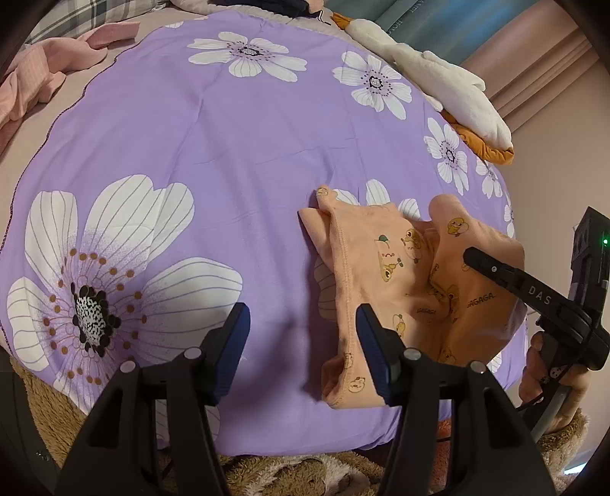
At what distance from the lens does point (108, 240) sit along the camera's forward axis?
12.6 cm

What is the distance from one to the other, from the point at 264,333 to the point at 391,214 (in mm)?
199

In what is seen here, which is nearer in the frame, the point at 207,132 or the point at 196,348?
the point at 196,348

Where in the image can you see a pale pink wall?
(552, 171)

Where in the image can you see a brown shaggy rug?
(286, 473)

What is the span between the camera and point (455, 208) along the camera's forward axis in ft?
0.731

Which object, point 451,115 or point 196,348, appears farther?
point 451,115

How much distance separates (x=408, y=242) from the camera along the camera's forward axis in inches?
9.46

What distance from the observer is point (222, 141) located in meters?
0.210

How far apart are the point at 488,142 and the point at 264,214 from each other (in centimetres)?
86.1

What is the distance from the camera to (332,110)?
35.1 centimetres

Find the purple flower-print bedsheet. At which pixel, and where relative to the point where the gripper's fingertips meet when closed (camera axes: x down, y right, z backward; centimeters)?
(228, 126), offset (-17.0, -8.5, -9.3)

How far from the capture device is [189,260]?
0.153 metres

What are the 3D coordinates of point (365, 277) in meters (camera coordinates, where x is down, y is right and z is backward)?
(0.022, 0.046, -0.175)

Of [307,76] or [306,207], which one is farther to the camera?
[307,76]

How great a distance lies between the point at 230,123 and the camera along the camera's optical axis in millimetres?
226

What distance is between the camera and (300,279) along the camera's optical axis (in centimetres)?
19.6

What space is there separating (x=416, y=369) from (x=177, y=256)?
6.22 inches

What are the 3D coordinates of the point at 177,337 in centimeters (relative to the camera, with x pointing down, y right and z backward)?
(5.8, -8.5, -13.1)

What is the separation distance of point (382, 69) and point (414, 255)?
55.8 cm
